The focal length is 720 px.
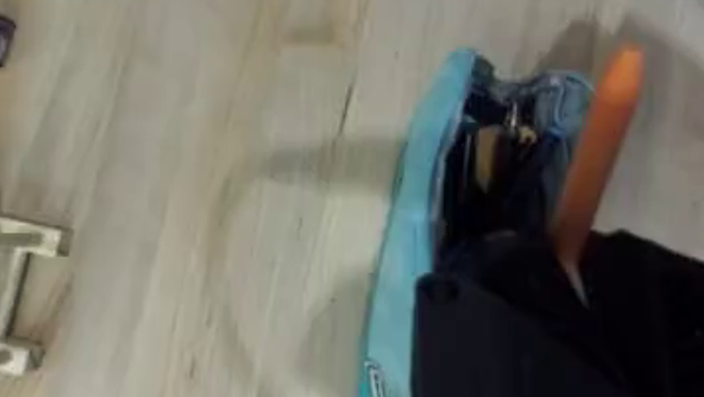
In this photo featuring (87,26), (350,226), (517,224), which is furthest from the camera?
(87,26)

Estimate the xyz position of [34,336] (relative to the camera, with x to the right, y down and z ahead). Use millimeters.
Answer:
(-184, 80, 434)

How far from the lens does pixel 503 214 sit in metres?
0.363

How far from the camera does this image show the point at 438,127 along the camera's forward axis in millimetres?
331

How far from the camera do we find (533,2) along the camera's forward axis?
0.413 meters

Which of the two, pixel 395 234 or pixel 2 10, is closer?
pixel 395 234

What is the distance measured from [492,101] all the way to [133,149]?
21.2 cm

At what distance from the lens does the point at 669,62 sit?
401 mm

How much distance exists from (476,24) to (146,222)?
0.738ft

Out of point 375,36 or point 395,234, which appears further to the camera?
point 375,36

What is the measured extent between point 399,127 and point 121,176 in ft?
0.547

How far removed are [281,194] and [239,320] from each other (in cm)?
7.6

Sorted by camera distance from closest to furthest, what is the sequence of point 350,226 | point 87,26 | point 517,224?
point 517,224
point 350,226
point 87,26

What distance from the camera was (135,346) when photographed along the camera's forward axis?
1.398 ft

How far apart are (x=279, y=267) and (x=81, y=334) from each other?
0.398 ft

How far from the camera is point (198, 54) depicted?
0.434 m

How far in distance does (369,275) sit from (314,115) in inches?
3.89

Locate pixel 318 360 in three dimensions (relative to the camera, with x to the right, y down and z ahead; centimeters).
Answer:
(-1.9, 9.2, 41.3)

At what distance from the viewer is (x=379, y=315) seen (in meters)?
0.368

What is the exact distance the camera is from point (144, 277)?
428 mm

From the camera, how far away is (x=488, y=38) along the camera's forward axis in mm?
415

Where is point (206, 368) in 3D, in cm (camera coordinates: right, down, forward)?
(-8.3, 9.7, 42.0)

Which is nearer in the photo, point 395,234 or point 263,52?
point 395,234
